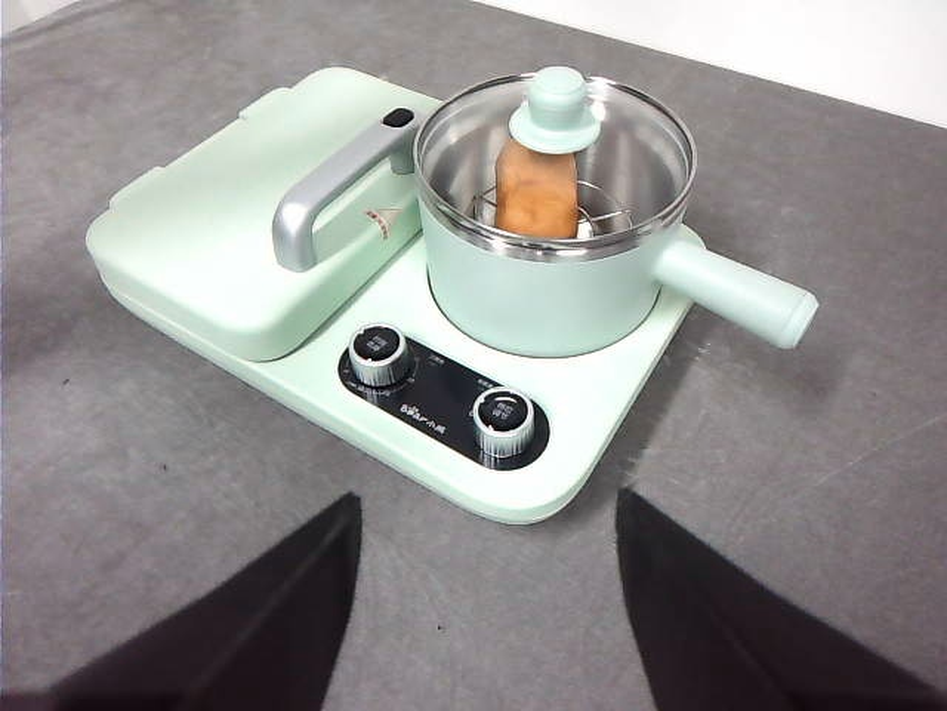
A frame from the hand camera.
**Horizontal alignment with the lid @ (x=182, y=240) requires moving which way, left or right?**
left

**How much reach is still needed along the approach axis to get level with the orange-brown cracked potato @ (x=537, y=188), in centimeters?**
27 cm

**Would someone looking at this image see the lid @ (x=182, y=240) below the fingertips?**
no

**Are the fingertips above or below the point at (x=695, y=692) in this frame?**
above

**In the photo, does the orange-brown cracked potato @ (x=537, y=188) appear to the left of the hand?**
no

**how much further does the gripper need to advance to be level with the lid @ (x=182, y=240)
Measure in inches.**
12 in

